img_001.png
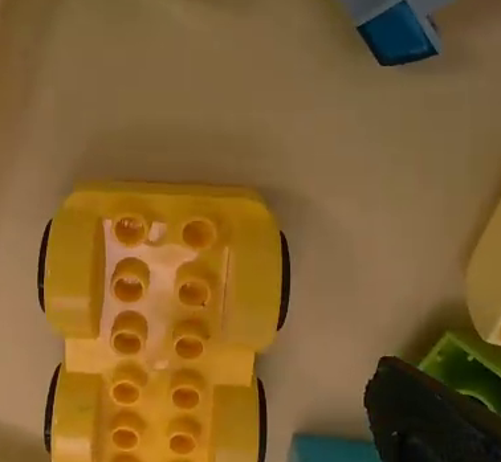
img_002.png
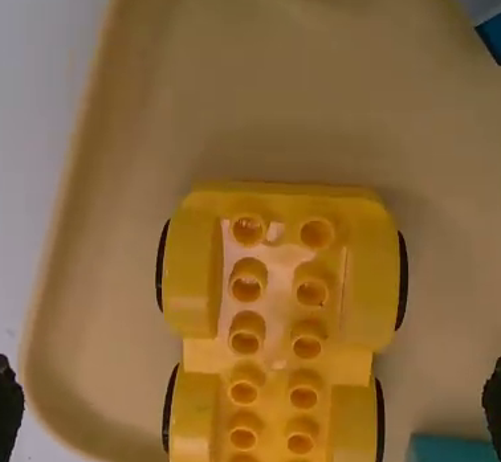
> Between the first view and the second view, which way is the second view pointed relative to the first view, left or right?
Left.
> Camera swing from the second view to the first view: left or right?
Right.
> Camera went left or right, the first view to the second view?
Left.
